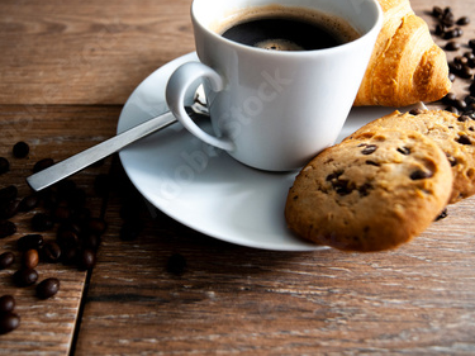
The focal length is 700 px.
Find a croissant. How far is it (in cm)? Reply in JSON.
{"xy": [403, 58], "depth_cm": 36.9}
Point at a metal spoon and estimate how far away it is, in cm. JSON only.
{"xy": [112, 145], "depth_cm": 34.3}
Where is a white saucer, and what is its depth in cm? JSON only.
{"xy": [210, 175], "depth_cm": 33.7}
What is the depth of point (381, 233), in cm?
28.1
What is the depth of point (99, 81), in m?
0.445
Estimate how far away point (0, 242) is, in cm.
32.9
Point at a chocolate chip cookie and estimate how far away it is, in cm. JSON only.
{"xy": [370, 191], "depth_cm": 28.9}
